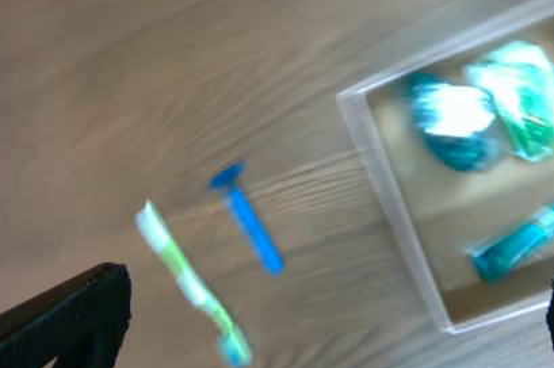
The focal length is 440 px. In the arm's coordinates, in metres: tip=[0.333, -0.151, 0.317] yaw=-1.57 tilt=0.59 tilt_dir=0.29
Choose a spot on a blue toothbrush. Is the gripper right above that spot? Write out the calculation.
Blue toothbrush: pixel (222, 181)
Spot straight below the gripper: (398, 205)
Gap right in the picture ≈ -0.179 m
Gap up in the picture ≈ 0.019 m
Picture right, in the arm's axes = (cos(yaw), sin(yaw)) = (cos(-1.57), sin(-1.57)) = (0.001, -1.000)
Picture up, in the arm's axes = (-sin(yaw), cos(yaw)) = (1.000, 0.001)
Move = gap right × picture right + gap up × picture up = -0.179 × (0.001, -1.000) + 0.019 × (1.000, 0.001) = (0.019, 0.179) m
Goal = tip + move = (0.333, -0.151) + (0.019, 0.179) = (0.352, 0.028) m
Distance to move = √(0.019² + 0.179²) = 0.180 m
Lined up (within 0.02 m)? 0.180 ≥ 0.02, so no
